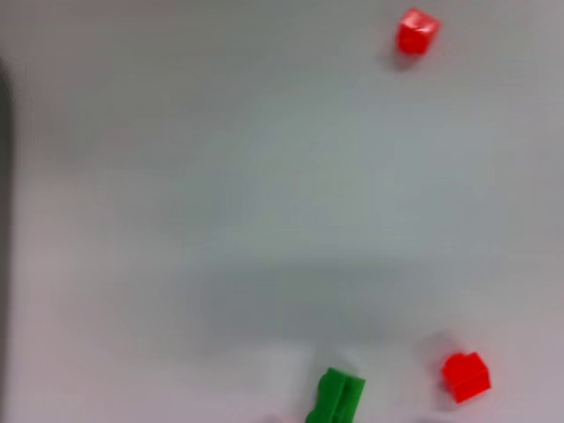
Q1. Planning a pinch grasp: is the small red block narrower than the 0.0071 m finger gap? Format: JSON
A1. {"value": false}

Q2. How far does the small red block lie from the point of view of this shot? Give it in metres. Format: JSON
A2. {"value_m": 0.211}

